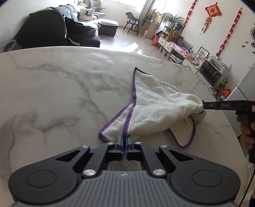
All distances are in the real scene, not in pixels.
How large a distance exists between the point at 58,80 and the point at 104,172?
0.739 feet

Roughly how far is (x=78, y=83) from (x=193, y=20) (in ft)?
11.031

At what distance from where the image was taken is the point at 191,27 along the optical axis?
2.111 m

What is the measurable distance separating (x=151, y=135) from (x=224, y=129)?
30.3cm

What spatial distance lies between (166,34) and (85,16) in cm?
221.1

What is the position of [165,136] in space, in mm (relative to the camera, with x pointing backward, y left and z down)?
(-202, -75, 49)

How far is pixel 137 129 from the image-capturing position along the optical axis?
16.7 centimetres

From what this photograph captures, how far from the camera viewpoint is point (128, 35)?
10.967 ft

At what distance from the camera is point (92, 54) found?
32.0cm

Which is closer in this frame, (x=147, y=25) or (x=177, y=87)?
(x=177, y=87)

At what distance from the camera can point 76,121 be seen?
17.5 centimetres

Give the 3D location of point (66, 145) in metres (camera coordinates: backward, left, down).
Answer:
(-0.145, 0.079, 0.050)

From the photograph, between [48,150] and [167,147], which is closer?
[167,147]

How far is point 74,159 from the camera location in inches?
2.75

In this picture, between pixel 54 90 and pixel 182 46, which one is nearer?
pixel 54 90

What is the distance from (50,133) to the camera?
0.481 feet

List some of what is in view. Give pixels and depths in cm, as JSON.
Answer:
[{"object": "white towel", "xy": [156, 110], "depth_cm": 19.0}, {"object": "marble table", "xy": [47, 95], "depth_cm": 18.6}]

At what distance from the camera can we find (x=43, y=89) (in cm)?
19.0
